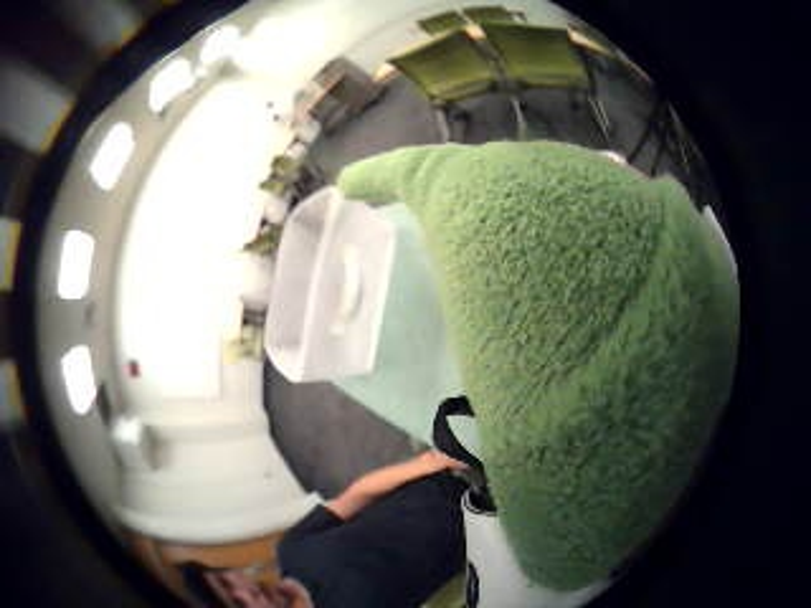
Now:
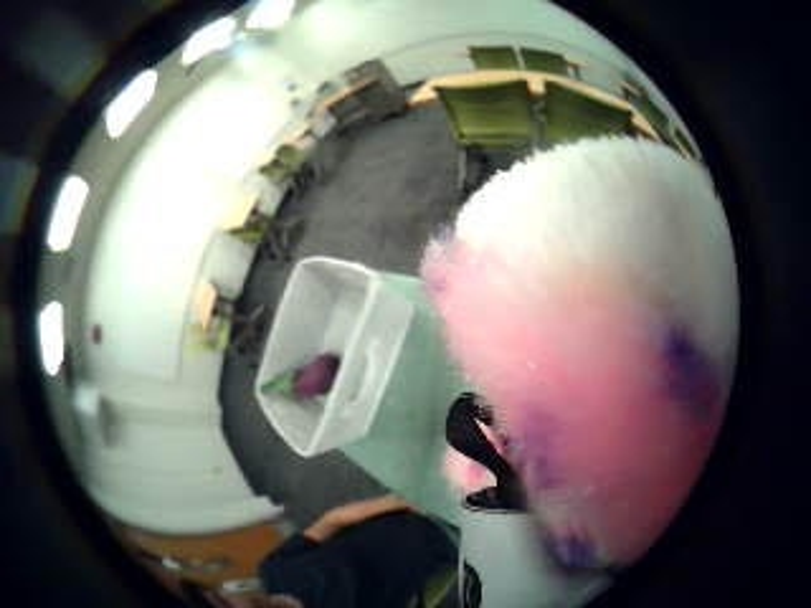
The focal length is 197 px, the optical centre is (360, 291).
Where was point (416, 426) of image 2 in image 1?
[421, 344]
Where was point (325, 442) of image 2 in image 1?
[315, 365]
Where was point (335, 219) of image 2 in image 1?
hidden
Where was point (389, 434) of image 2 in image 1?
[394, 363]
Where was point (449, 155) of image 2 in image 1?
[432, 122]
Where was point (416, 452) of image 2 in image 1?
[427, 377]
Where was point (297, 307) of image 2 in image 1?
[290, 257]
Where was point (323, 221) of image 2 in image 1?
hidden
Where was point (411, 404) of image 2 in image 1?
[410, 319]
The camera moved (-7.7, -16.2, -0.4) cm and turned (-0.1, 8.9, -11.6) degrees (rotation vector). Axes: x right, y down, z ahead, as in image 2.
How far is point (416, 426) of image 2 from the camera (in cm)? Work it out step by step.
Match in image 1: (421, 344)
Lens distortion: too large to triangulate
Depth by eye ≈ 32.3 cm
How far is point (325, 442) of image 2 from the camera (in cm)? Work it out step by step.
Match in image 1: (315, 365)
Lens distortion: too large to triangulate
Depth by eye ≈ 27.7 cm
